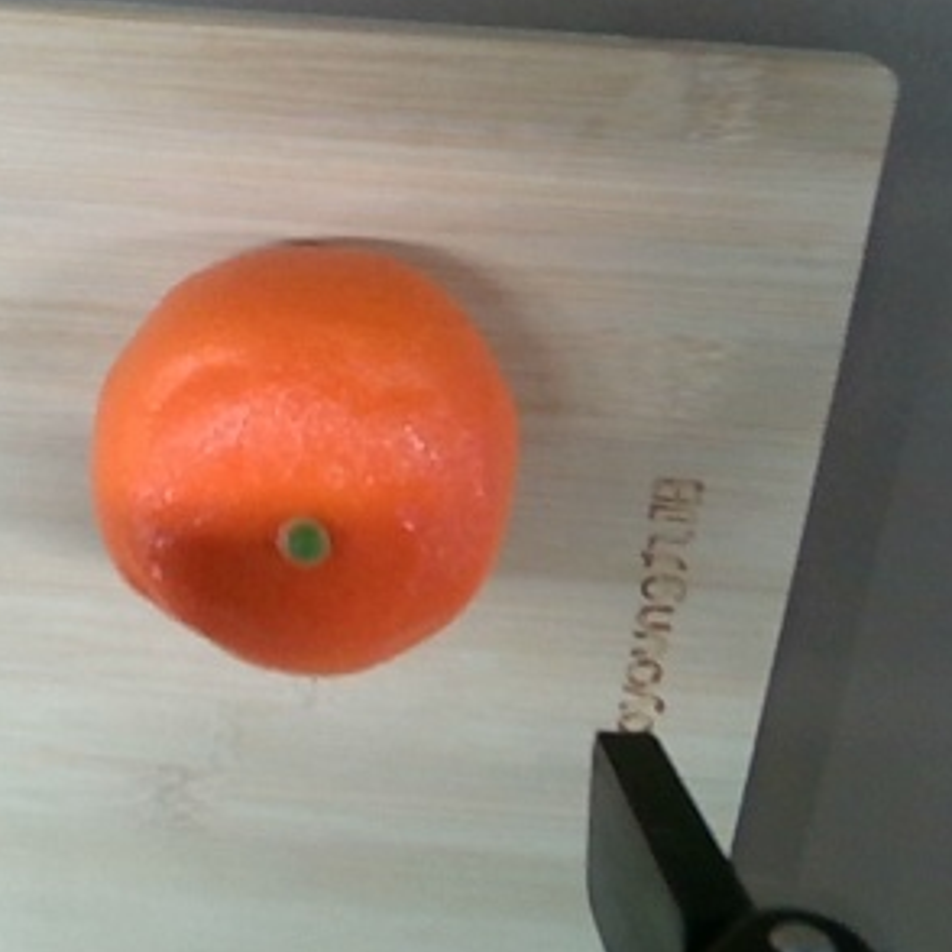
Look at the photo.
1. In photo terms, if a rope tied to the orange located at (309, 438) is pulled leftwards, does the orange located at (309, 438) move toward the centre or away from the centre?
away from the centre
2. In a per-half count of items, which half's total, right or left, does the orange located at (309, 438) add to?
left
